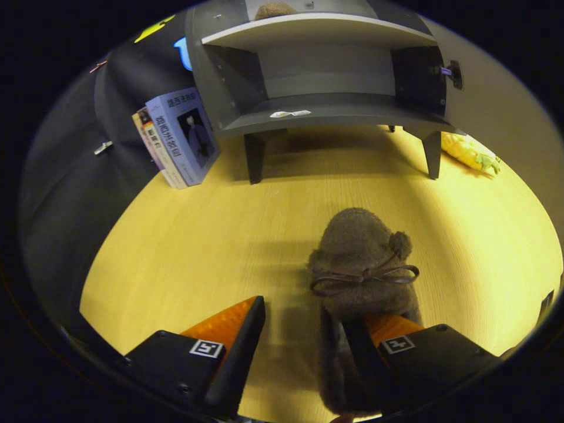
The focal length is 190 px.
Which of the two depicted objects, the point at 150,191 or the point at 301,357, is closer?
the point at 301,357

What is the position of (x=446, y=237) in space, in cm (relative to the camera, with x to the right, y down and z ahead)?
(21.3, 3.7, 18.1)

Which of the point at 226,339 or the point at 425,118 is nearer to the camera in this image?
the point at 226,339

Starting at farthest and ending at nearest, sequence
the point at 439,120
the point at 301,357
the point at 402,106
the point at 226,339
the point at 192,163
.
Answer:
1. the point at 192,163
2. the point at 402,106
3. the point at 439,120
4. the point at 301,357
5. the point at 226,339

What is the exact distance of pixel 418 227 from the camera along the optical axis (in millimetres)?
204

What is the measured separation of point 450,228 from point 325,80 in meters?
0.487

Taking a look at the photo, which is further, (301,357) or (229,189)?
(229,189)

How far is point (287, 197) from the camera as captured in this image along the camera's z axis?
295 millimetres

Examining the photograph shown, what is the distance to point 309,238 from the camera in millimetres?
232

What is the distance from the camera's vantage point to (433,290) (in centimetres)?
14.2

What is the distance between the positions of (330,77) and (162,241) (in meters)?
0.572

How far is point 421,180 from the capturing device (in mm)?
265

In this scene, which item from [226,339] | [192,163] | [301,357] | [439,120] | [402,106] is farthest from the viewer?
[192,163]

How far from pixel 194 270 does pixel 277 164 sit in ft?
0.869

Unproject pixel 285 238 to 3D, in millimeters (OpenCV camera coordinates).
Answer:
(4, 39, 239)

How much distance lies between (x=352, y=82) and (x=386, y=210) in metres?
0.417

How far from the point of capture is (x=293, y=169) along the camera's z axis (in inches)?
13.68

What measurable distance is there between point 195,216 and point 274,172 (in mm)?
168

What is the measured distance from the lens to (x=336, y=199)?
270 mm

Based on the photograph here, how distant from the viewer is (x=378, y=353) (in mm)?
57

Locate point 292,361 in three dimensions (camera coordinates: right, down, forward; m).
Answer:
(0.005, 0.162, 0.129)

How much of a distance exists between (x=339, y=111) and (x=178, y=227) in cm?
32.5

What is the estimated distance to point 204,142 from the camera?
43.0 centimetres
